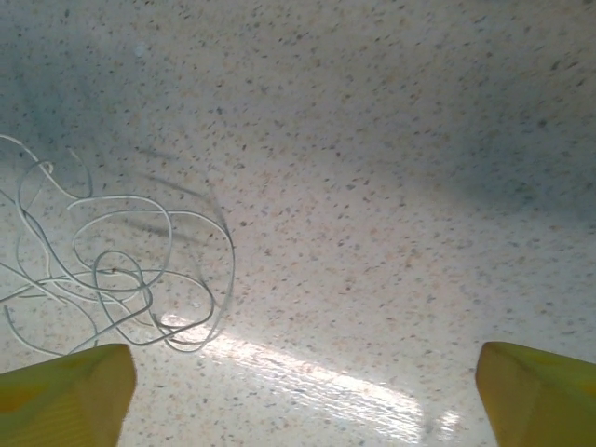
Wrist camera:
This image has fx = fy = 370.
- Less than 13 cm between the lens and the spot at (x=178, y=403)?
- no
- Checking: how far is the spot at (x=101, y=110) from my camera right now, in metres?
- About 0.250 m from the camera.
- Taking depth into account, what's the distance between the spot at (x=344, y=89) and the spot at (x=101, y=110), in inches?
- About 6.5 in apart.
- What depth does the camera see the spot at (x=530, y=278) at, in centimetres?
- It's about 20.2 cm away.
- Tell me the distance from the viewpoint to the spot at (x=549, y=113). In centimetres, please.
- I'd estimate 19.8 cm.
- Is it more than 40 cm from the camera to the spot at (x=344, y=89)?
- no
